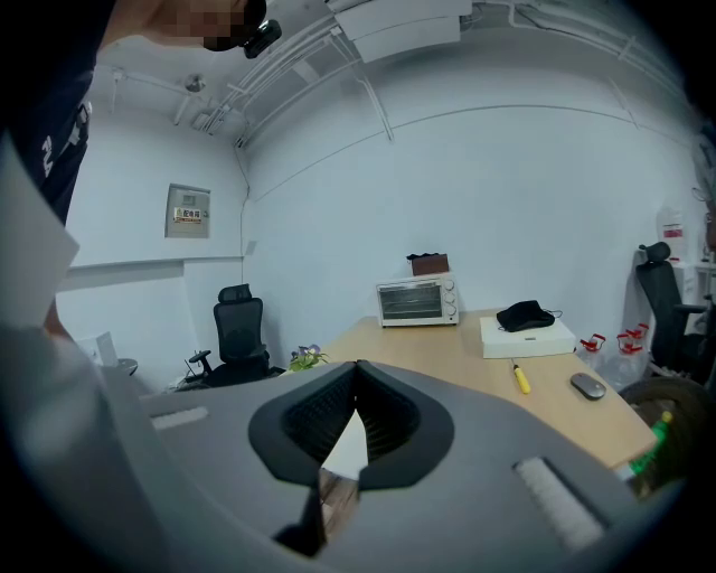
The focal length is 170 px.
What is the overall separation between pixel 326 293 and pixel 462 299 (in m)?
1.015

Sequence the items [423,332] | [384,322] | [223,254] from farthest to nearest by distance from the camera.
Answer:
[223,254], [384,322], [423,332]

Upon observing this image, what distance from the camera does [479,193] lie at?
0.846m

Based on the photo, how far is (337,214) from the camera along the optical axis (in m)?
1.266

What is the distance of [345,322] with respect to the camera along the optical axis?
1338 mm

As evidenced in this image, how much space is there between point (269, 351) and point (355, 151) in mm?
2293

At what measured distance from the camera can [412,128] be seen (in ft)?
3.111

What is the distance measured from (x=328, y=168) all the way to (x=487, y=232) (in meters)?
1.282

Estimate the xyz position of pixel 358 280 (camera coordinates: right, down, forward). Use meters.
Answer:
(0.002, -0.001, 1.248)

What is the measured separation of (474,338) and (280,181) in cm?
200.7

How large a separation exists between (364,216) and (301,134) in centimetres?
118.6

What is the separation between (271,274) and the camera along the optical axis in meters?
1.663

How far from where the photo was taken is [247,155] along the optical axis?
1.699 meters

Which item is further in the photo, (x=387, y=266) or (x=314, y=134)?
(x=314, y=134)

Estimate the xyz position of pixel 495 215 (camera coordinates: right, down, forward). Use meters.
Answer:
(0.829, -0.395, 0.825)

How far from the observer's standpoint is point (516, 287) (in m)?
0.814

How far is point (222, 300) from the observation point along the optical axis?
132.9 cm

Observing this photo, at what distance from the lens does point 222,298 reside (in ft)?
4.367

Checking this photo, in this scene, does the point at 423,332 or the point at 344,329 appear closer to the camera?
the point at 423,332

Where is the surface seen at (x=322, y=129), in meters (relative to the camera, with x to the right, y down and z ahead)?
(-0.329, -1.401, 1.241)

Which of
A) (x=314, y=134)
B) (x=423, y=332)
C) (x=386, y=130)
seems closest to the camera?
(x=423, y=332)

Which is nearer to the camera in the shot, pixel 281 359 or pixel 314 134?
pixel 314 134

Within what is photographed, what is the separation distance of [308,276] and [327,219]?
0.515 meters
